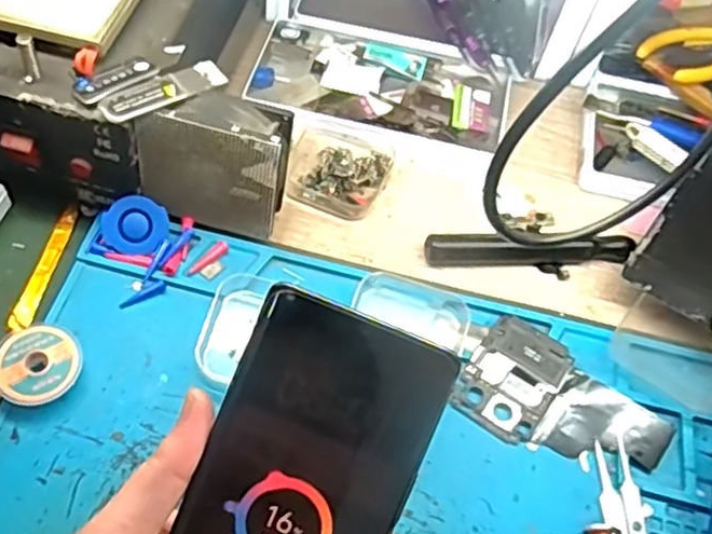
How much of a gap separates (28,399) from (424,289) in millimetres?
223

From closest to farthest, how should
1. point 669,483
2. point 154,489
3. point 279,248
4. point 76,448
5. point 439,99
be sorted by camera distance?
point 154,489 < point 76,448 < point 669,483 < point 279,248 < point 439,99

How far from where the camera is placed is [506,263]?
45.2 cm

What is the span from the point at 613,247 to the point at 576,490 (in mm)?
150

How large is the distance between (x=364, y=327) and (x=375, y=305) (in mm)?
145

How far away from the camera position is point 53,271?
0.400 metres

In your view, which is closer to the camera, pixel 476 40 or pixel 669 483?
pixel 669 483

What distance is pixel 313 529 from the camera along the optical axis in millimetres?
260

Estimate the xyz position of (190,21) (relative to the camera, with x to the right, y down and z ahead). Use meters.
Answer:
(-0.100, -0.147, 0.422)

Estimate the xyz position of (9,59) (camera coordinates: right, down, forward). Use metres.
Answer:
(-0.188, -0.113, 0.370)

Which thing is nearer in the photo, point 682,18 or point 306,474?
point 306,474

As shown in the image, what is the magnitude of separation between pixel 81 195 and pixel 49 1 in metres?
0.109

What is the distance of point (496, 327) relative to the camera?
413 mm

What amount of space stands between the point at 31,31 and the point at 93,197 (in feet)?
0.331

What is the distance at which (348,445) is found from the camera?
0.261m

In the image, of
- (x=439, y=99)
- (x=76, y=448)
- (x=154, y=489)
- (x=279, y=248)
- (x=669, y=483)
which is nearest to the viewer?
(x=154, y=489)

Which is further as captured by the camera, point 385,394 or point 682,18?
point 682,18

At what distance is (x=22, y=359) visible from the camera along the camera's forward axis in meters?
0.353

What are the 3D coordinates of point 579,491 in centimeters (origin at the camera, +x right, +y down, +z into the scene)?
(10.9, 11.1, 37.3)

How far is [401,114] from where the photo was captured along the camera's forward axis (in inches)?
19.93

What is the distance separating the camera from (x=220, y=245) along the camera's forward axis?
417 mm

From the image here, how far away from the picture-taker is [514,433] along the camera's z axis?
38.5 cm

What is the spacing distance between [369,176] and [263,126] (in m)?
0.106
